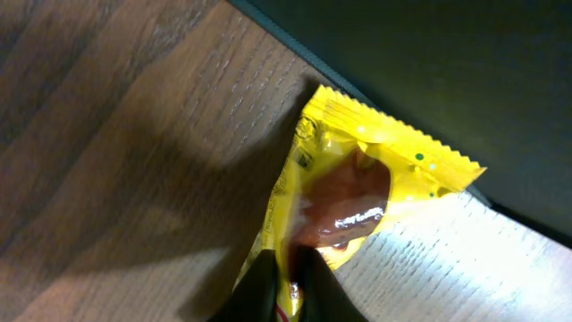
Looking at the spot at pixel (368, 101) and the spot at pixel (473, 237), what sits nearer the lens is the spot at pixel (368, 101).
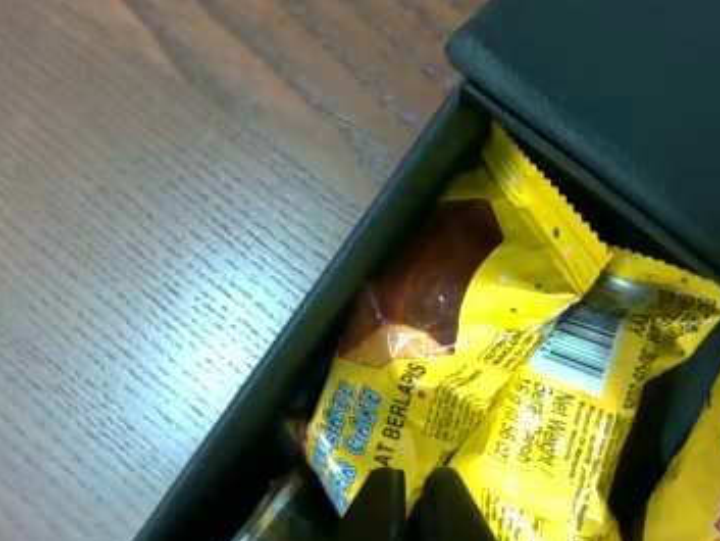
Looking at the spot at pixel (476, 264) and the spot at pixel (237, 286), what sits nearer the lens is the spot at pixel (476, 264).
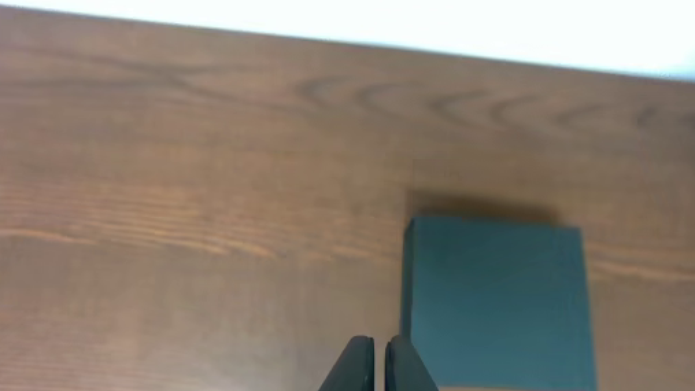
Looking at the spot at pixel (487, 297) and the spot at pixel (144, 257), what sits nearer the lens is the spot at pixel (487, 297).
